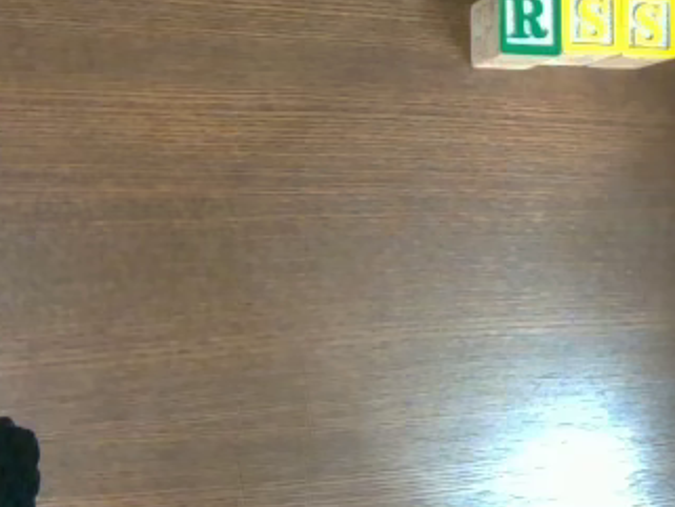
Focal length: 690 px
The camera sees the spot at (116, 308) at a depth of 0.291 m.
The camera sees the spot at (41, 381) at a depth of 0.287 m.
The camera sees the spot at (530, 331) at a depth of 0.331 m.
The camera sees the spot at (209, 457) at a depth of 0.304 m.
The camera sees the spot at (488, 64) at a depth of 0.307 m.
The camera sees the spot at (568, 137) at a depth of 0.327 m.
